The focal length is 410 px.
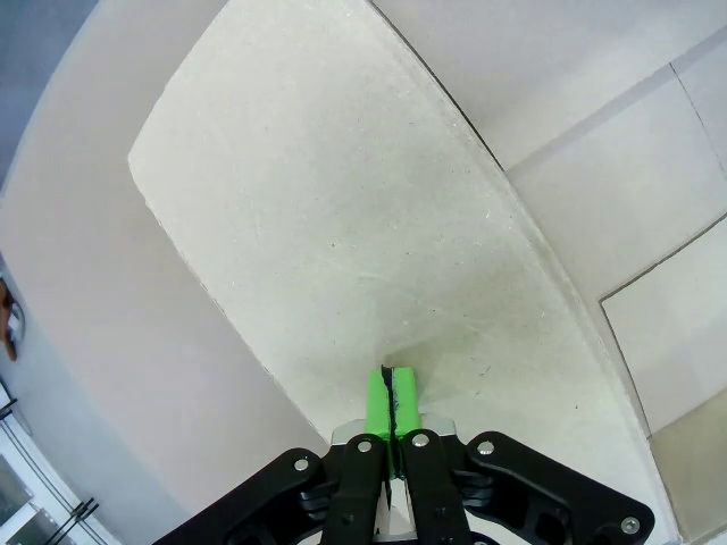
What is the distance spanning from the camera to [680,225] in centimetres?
18.5

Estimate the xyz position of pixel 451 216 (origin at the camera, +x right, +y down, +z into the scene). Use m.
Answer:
(0.029, -0.020, 0.129)

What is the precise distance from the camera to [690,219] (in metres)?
0.18

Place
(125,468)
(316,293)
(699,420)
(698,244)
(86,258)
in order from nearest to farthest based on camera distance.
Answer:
(316,293), (698,244), (699,420), (86,258), (125,468)

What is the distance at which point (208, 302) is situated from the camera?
0.936 ft

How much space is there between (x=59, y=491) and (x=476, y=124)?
380.1cm

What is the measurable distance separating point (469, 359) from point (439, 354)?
1.1 cm

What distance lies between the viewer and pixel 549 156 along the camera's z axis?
0.643 ft

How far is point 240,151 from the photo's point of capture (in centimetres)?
15.0

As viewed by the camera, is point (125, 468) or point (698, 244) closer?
point (698, 244)

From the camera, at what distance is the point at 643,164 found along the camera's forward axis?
18.2 centimetres

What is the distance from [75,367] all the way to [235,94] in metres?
0.39

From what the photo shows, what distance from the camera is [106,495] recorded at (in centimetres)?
225.8

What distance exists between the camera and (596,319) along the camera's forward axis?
216 millimetres

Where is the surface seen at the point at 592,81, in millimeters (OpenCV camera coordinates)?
(122, -104, 175)

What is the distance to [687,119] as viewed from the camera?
164 mm

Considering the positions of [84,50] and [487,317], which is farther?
[84,50]

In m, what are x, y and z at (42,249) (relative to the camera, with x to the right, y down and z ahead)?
(-0.322, -0.029, 0.327)

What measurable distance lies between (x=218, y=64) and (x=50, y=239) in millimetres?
307

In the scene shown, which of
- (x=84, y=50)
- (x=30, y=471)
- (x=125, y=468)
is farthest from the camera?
(x=30, y=471)

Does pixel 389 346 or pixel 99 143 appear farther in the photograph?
pixel 99 143

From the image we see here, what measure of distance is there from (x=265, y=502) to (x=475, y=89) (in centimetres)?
20.3

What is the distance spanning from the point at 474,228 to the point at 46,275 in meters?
0.42
